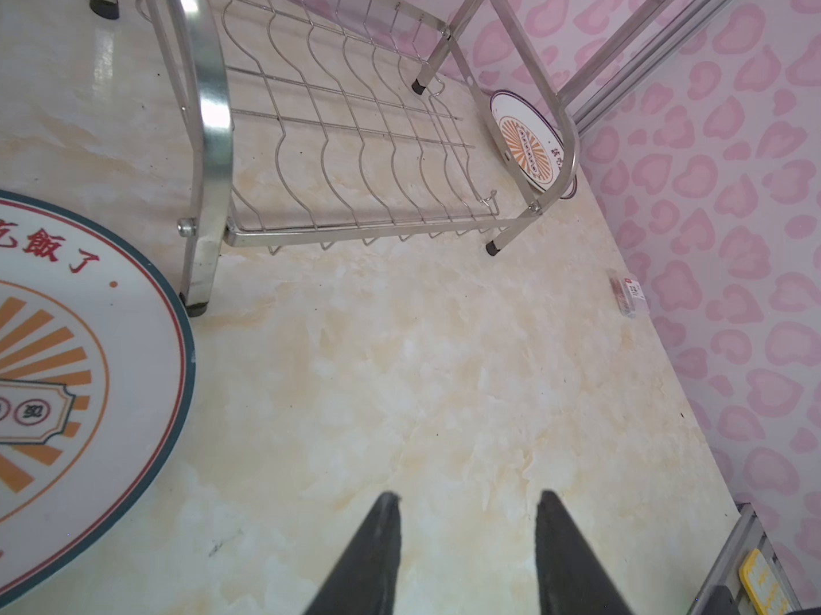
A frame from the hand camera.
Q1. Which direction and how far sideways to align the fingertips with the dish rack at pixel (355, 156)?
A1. Left: 10.5 cm

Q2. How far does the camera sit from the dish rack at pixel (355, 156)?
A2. 38.7 cm

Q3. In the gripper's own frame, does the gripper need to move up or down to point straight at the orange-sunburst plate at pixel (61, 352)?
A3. Down

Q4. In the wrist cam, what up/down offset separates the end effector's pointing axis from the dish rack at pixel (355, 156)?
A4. Up: 3.0 cm

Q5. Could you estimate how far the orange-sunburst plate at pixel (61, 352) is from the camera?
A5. 19.3 cm

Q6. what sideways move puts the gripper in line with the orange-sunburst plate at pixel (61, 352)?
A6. Left: 20.1 cm

